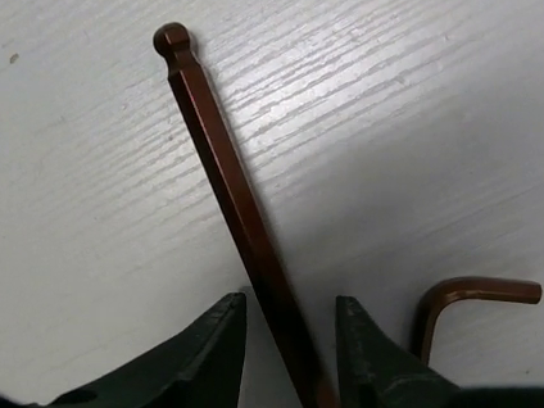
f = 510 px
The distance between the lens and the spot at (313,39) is 141 mm.
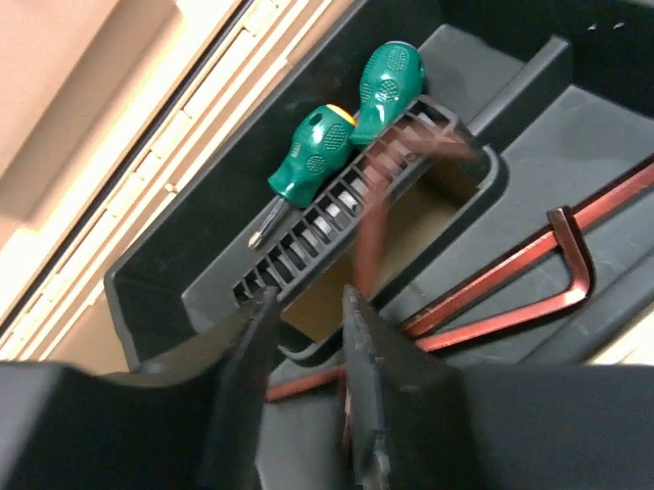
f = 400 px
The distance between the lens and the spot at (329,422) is 192 mm.
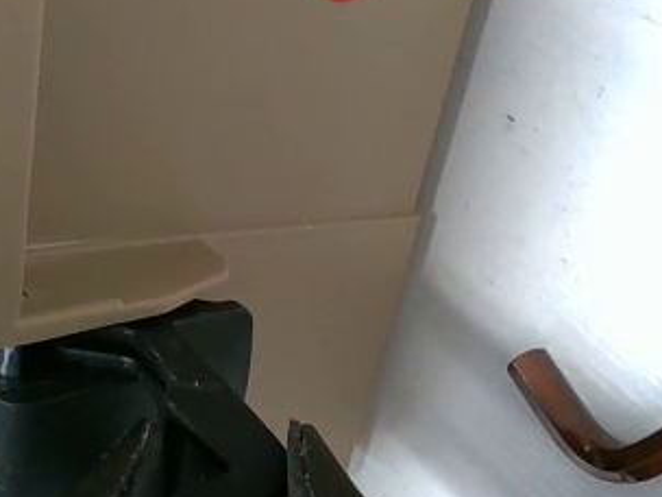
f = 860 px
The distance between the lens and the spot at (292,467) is 121 mm.
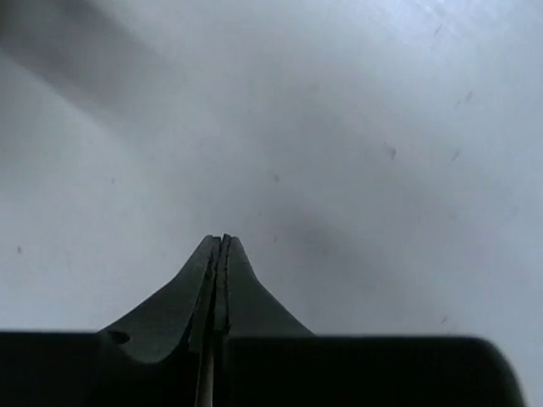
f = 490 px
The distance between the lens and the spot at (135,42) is 256 mm.
